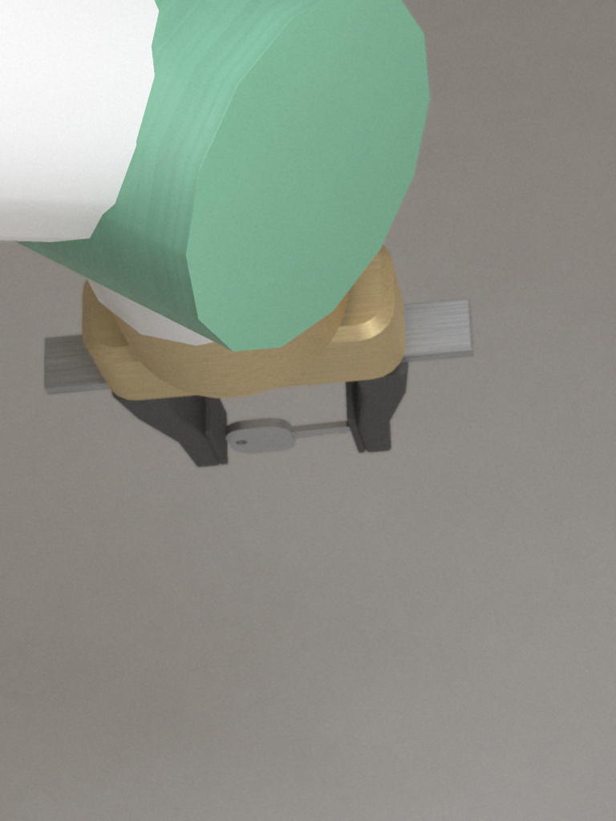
The point at (x=139, y=166) or the key at (x=275, y=434), which one's closer?
=> the point at (x=139, y=166)
Kindly provide the distance between the point at (x=501, y=305) and the key at (x=275, y=434). (Unit: mm) Roughly is fine.
=> 738 millimeters
I need to know: is the point at (x=176, y=419) nearer the camera than the point at (x=501, y=305) is? True or false?
=> true
What depth would a depth sensor at the camera report for the point at (x=346, y=349) in mm? Roughly is fine.
=> 728 millimeters
What is the depth separation between the point at (x=375, y=363) and the point at (x=34, y=386), the farther of the two in mm? Roughly is fine.
=> 722 millimeters
Camera distance of the point at (x=333, y=391) in mm? Roughly is fine.
=> 1469 millimeters
Work out how far the point at (x=333, y=391) is from the point at (x=34, y=386). (Unit: mm) Roughly is fine.
=> 178 millimeters
